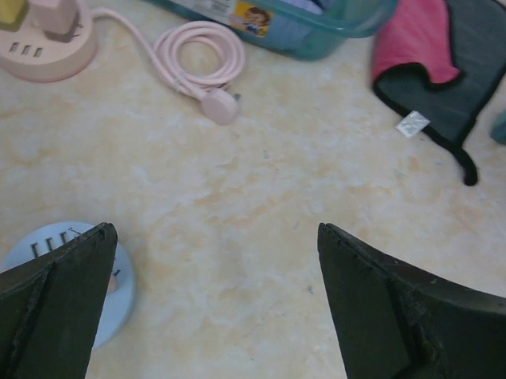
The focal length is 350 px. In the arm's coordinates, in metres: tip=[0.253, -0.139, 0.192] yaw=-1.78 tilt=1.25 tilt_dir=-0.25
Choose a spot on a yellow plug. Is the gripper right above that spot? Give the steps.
Yellow plug: at (4, 18)
Spot straight below the gripper: (191, 280)
Gap right in the image ≈ -0.190 m
Gap up in the image ≈ 0.237 m
Image right, in the arm's axes = (cos(yaw), sin(yaw)) = (cos(-1.78), sin(-1.78)) = (-0.208, -0.978)
Image up, in the arm's axes = (-sin(yaw), cos(yaw)) = (0.978, -0.208)
Move = gap right × image right + gap up × image up = -0.190 × (-0.208, -0.978) + 0.237 × (0.978, -0.208) = (0.271, 0.137) m
New position = tip + move = (0.253, -0.139) + (0.271, 0.137) = (0.524, -0.002) m
Distance to move = √(0.271² + 0.137²) = 0.304 m
Lined up (within 0.02 m)? 0.304 ≥ 0.02, so no
